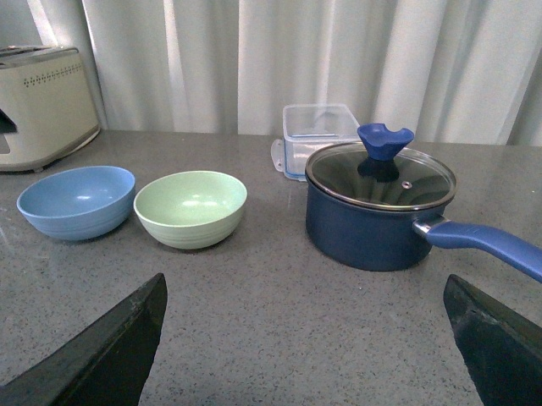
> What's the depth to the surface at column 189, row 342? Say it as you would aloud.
thirty centimetres
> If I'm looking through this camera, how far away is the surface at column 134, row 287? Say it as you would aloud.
thirty-six centimetres
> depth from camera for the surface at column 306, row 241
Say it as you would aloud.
forty-three centimetres
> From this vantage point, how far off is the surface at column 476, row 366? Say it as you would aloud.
nine centimetres
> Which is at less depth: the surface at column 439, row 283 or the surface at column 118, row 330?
the surface at column 118, row 330
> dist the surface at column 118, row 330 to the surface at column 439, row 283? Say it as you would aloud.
thirty-seven centimetres
